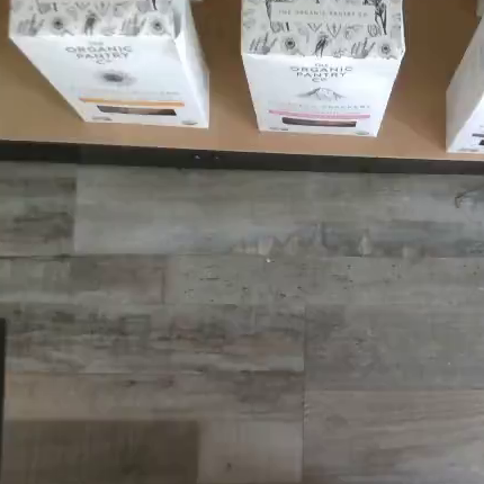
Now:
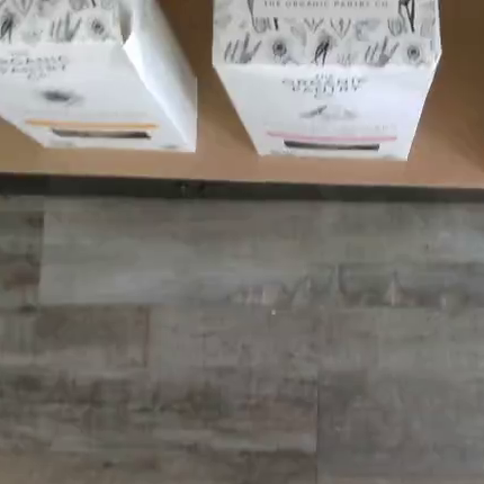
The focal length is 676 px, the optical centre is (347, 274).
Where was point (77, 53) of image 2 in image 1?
[139, 44]
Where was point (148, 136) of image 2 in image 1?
[174, 113]
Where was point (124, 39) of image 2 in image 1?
[176, 35]
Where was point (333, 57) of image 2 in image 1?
[328, 51]
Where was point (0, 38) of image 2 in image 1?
[84, 32]
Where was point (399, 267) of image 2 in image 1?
[369, 225]
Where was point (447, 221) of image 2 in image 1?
[408, 188]
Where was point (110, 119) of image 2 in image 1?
[148, 98]
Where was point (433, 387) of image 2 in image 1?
[397, 320]
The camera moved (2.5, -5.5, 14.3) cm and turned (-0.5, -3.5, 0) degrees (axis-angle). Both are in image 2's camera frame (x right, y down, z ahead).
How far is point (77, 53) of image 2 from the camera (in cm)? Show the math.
Match in image 1: (139, 44)
Lens distortion: small
With the camera's turn undone = (139, 44) rotated by (0.5, 3.5, 0) degrees = (183, 41)
Parallax in x = 183 − 77 = 106 px
Pixels from centre = 183 − 347 = -164 px
Depth = (focal length × move right − pixels from centre × move ahead) / parallax = (676 × 2.5 − (-164) × 14.3) / 106 = (1690 − (-2345.2)) / 106 = 4035.2 / 106 = 38.1 cm
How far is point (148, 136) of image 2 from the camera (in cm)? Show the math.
Match in image 1: (174, 113)
Lens distortion: small
With the camera's turn undone = (174, 113) rotated by (0.5, 3.5, 0) degrees = (217, 109)
Parallax in x = 217 − 148 = 69 px
Pixels from centre = 217 − 347 = -130 px
Depth = (focal length × move right − pixels from centre × move ahead) / parallax = (676 × 2.5 − (-130) × 14.3) / 69 = (1690 − (-1859)) / 69 = 3549 / 69 = 51.4 cm
